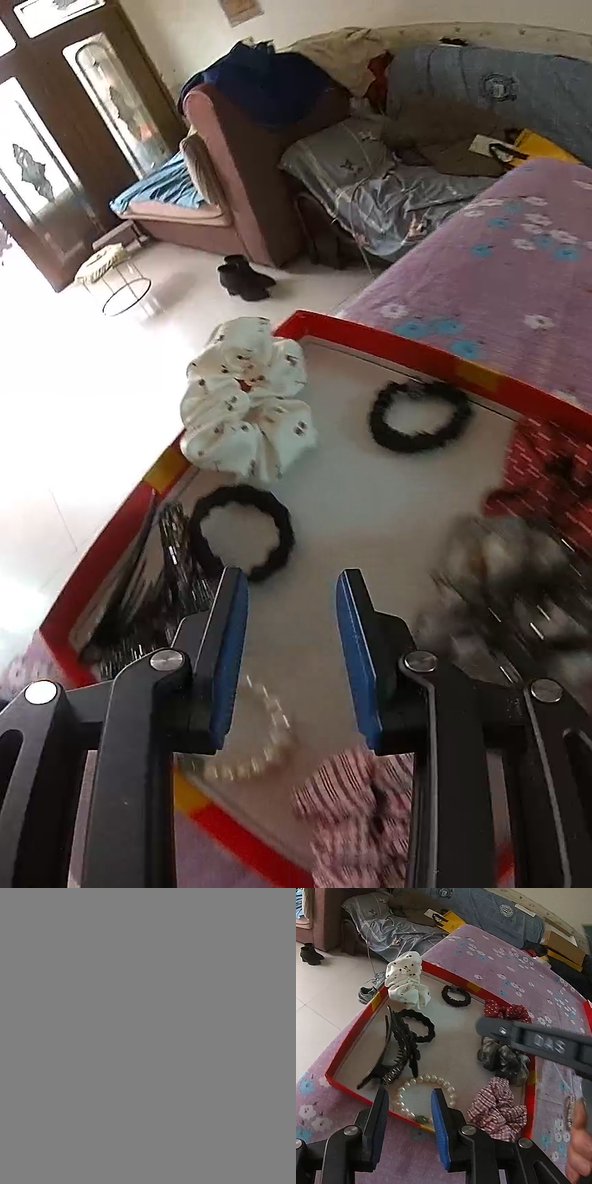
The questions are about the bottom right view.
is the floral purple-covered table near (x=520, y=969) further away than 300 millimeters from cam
yes

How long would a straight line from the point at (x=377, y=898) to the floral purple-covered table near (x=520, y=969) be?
Straight line: 1516 millimeters.

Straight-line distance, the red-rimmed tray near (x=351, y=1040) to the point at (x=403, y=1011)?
Straight line: 85 millimeters.

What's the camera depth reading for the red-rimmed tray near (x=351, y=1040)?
Approximately 207 millimeters.

